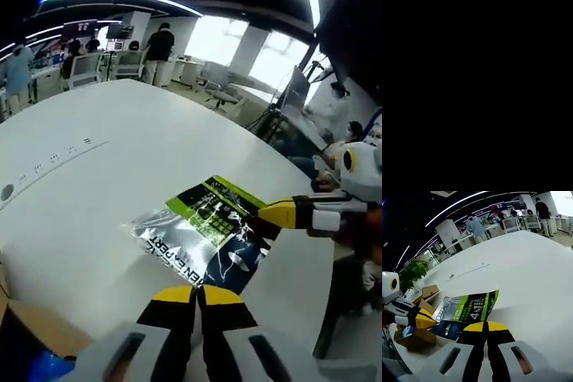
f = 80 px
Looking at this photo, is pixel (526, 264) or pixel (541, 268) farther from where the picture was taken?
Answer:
Pixel (526, 264)
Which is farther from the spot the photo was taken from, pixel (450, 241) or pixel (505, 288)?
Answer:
Pixel (450, 241)
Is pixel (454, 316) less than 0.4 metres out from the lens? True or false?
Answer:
True
